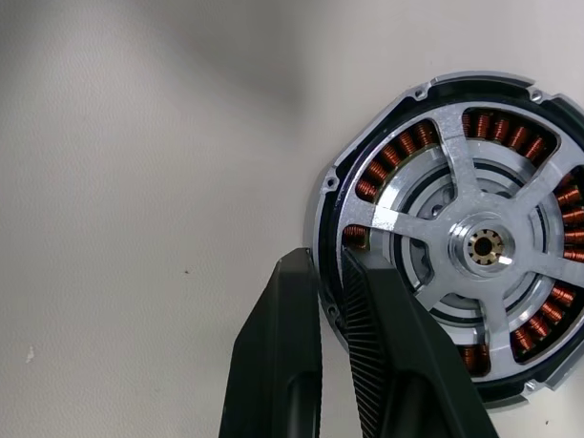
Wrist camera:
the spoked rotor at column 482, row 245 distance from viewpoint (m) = 0.115
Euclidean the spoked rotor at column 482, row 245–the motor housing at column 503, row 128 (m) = 0.037
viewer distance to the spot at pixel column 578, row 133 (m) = 0.118
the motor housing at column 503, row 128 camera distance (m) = 0.118
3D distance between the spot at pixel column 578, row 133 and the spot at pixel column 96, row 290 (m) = 0.158
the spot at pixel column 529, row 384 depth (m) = 0.118
